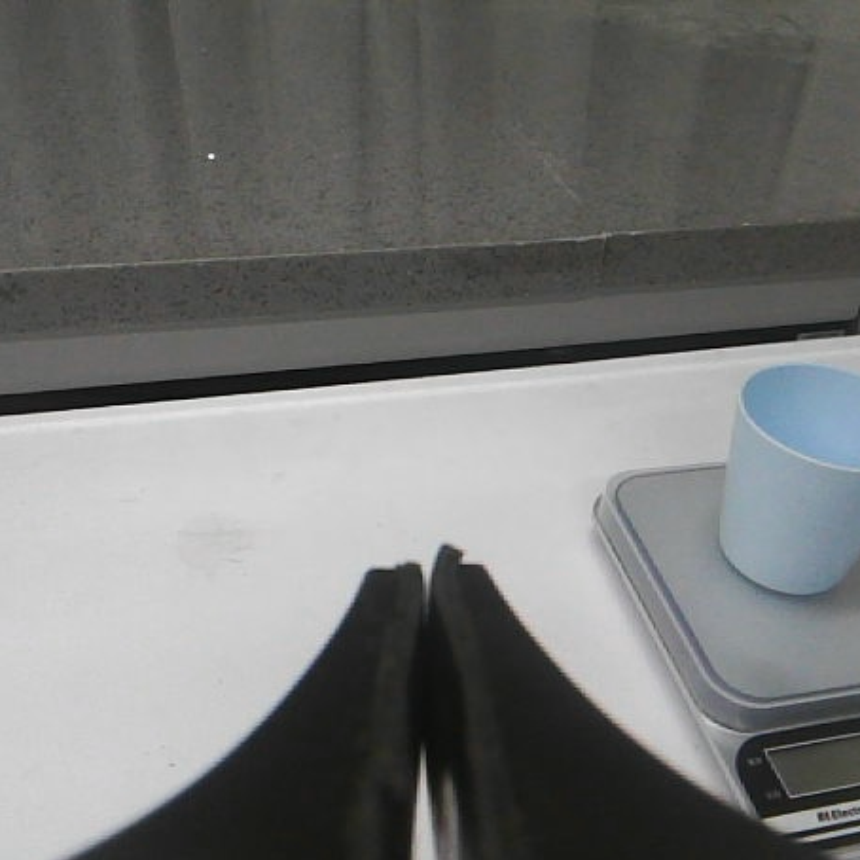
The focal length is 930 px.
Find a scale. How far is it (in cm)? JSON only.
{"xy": [859, 709], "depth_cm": 38.7}
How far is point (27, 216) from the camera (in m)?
0.56
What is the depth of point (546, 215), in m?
0.59
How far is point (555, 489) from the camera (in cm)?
52.8
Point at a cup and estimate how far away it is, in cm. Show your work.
Location: (828, 444)
Edges: (801, 593), (841, 370)
Size in the image = sqrt((841 - 801)^2 + (593 - 370)^2) = 227 px
Real size: about 10.0 cm
Distance = focal length * real size / size in the image = 930 * 10.0 / 227 = 41.0 cm
